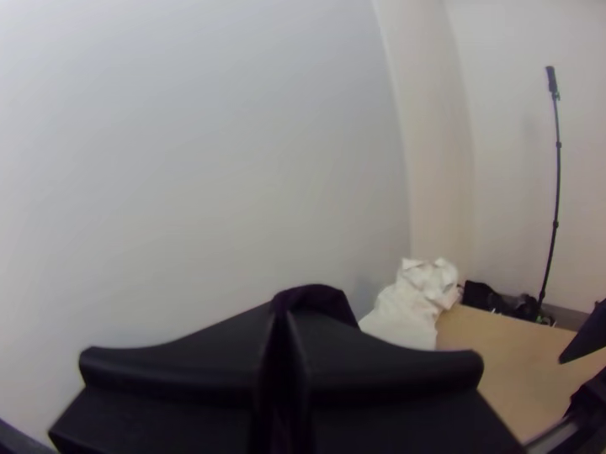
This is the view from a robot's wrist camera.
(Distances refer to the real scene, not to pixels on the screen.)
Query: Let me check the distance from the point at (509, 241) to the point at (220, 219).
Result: 1745 mm.
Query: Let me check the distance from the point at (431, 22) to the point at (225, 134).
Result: 1334 mm.
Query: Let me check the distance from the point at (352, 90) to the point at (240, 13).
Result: 363 mm.
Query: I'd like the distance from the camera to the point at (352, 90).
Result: 716 mm.
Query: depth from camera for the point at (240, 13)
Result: 471 mm.
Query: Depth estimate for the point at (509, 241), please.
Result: 1479 mm.
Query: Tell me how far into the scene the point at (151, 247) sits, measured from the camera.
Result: 424 mm.
